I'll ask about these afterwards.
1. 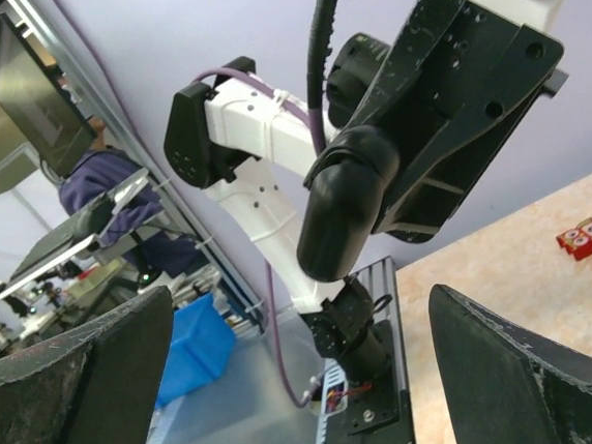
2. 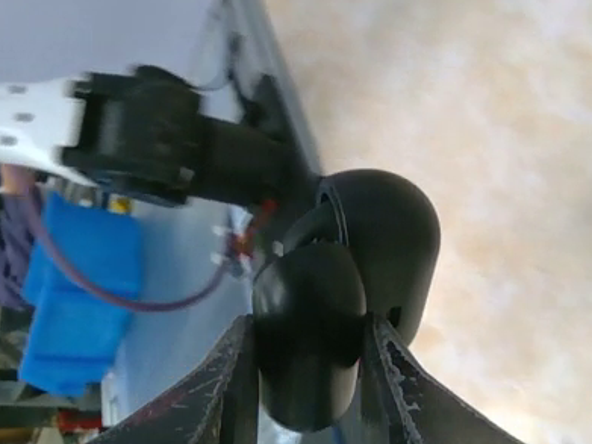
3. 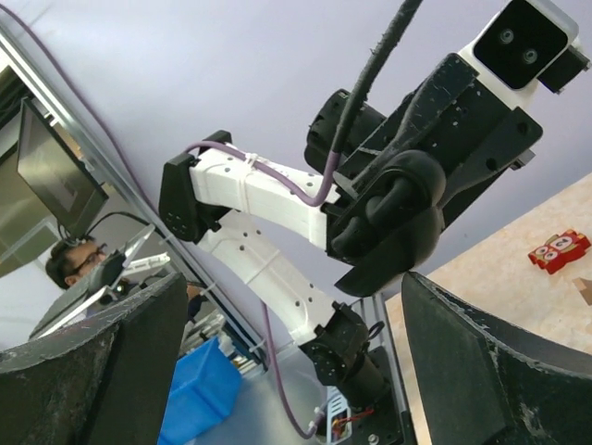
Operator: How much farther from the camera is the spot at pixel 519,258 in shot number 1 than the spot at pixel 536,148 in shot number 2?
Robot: 14 inches
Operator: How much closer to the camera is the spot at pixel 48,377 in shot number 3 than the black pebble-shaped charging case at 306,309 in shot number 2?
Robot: 2 inches
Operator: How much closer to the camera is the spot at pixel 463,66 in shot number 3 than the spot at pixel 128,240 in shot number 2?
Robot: 25 inches
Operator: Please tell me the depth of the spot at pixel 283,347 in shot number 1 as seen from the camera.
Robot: approximately 32 inches
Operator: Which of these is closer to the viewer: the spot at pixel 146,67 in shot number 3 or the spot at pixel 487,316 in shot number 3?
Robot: the spot at pixel 487,316 in shot number 3
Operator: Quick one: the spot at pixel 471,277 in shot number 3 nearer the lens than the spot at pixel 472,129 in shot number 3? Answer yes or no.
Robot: no
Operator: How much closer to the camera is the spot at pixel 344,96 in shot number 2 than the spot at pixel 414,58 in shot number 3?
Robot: 11 inches
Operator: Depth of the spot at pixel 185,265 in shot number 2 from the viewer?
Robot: approximately 28 inches
